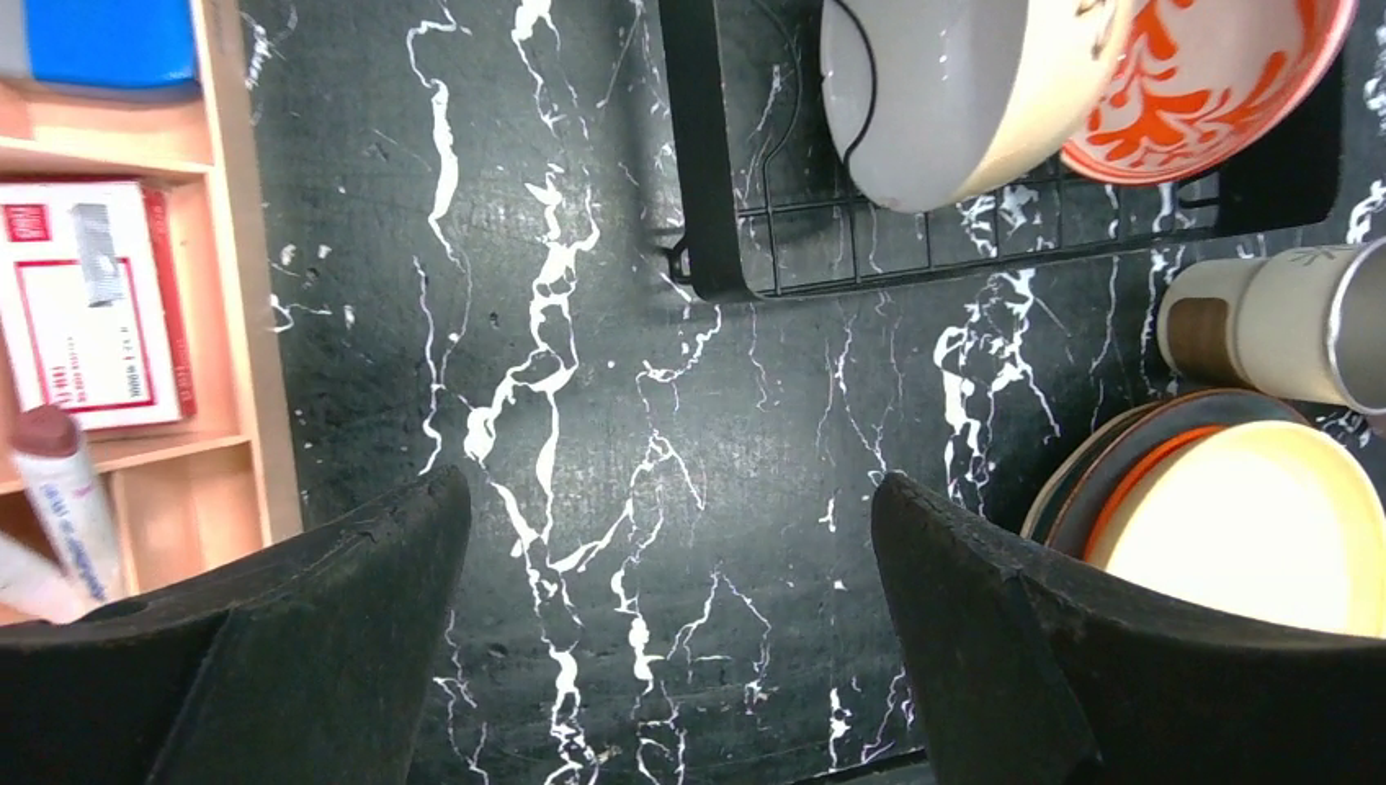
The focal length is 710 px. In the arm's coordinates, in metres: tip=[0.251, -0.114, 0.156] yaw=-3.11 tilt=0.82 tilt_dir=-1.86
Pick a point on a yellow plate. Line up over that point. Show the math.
Yellow plate: pixel (1244, 532)
Going straight down, the gripper lands at: (563, 407)
Offset right in the image ≈ 0.333 m
Offset up in the image ≈ -0.072 m
Image right, in the arm's axes = (cos(yaw), sin(yaw)) = (cos(-3.11), sin(-3.11)) = (-1.000, -0.032)
Image up, in the arm's axes = (-sin(yaw), cos(yaw)) = (0.032, -1.000)
Move = offset right * image right + offset up * image up = 0.333 * (-1.000, -0.032) + (-0.072) * (0.032, -1.000) = (-0.335, 0.061) m
New position = tip + move = (0.251, -0.114) + (-0.335, 0.061) = (-0.084, -0.053) m
Distance to move = sqrt((-0.335)^2 + 0.061^2) = 0.341 m
Already lined up (within 0.02 m)? 0.341 >= 0.02, so no
